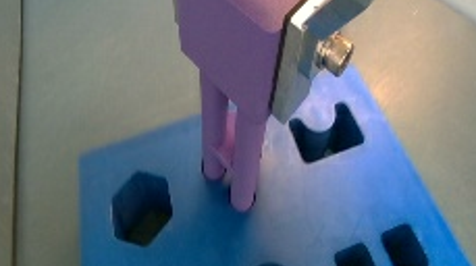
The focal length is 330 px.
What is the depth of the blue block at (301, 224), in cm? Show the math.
Physical size ≈ 23.5 cm
Edge pixels: (82, 224), (443, 224)
Apparent size = 443 − 82 = 361 px
Distance = focal length × physical size ÷ apparent size = 330 × 23.5 ÷ 361 = 21.5 cm
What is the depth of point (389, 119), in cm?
30.6
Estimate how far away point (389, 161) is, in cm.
22.9
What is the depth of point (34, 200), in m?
0.281
